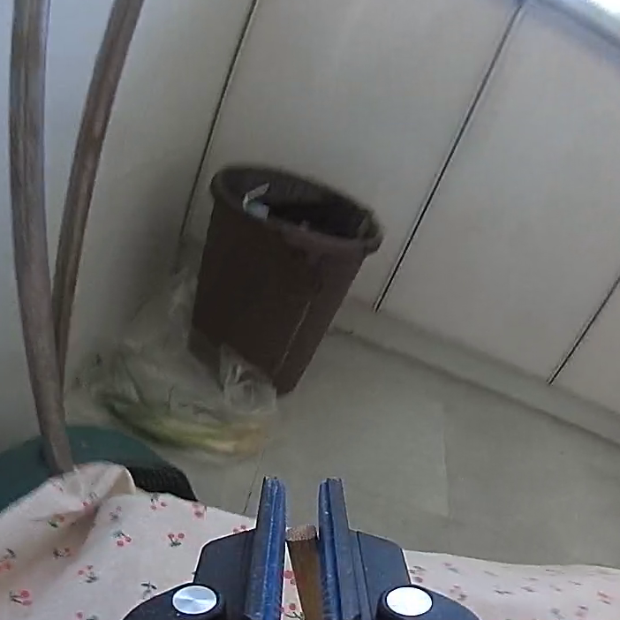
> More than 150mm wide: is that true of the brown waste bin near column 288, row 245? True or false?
true
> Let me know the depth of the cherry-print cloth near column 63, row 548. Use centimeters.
29.4
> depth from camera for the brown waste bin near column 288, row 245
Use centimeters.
68.3
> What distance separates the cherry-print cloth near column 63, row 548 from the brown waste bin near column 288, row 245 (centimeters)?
48.5
